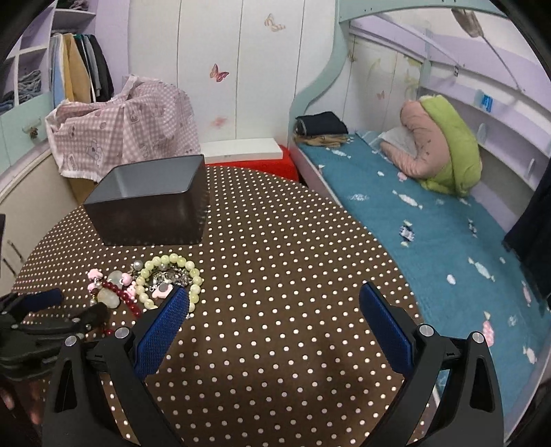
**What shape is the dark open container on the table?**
Rectangular, like a box

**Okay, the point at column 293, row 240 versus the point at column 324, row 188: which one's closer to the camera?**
The point at column 293, row 240

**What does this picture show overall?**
A bedroom scene in which gripper fingers reach over a covered table holding a dark open box and a pile of beaded jewellery, with a bed and a wardrobe behind.

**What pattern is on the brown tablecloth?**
Dots

